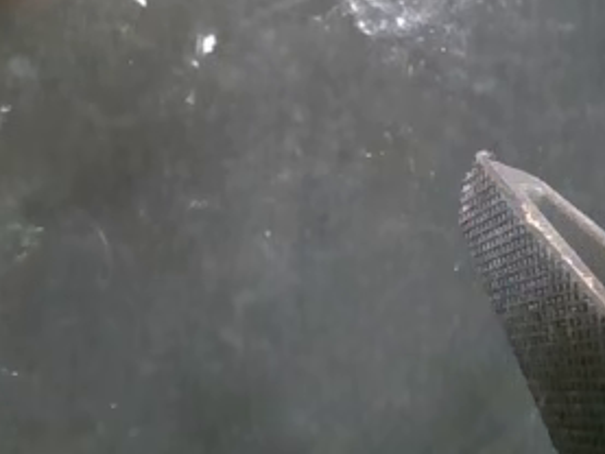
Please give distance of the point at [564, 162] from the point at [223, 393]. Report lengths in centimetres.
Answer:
19.4cm
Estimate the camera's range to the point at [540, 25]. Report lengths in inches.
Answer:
14.7in
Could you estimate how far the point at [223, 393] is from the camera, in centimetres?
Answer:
28.3cm
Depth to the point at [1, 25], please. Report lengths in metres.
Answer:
0.281m
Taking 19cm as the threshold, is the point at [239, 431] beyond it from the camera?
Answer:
yes
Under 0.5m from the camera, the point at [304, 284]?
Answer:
yes
